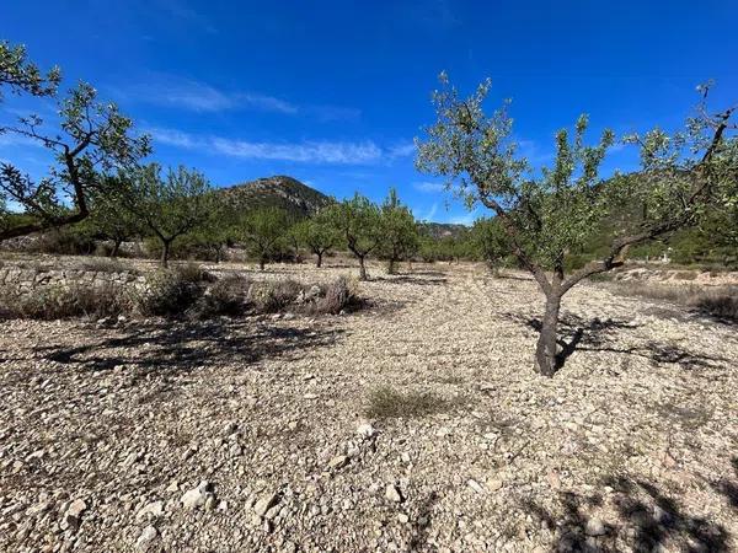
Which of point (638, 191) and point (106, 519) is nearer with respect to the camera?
point (106, 519)

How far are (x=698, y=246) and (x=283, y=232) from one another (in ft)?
151

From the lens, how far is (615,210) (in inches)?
384

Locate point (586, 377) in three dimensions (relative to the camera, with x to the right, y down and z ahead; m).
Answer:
(5.34, 2.50, 8.86)

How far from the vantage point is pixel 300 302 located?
15797 millimetres

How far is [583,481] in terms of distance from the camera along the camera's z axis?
4.98 metres

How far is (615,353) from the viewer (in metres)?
10.9

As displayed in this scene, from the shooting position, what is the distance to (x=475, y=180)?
33.9 feet

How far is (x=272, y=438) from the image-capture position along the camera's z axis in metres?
5.90

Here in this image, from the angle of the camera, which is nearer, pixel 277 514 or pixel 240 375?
pixel 277 514

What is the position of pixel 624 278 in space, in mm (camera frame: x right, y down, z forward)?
(31154, 225, 43938)

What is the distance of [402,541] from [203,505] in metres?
2.45

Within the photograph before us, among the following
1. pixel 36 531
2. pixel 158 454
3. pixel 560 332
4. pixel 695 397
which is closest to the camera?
pixel 36 531

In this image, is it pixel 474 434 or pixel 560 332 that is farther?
pixel 560 332

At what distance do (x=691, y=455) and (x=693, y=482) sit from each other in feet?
2.71

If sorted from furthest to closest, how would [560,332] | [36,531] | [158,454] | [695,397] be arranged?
[560,332], [695,397], [158,454], [36,531]

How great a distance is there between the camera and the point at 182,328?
41.1 ft

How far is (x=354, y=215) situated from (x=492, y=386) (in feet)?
77.4

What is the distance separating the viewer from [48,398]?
6980 millimetres

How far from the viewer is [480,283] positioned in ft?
103

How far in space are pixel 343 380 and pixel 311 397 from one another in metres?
1.13

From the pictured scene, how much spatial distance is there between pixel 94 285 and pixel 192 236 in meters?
32.0

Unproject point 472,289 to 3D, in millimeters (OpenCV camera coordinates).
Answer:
(7553, 938, 26156)
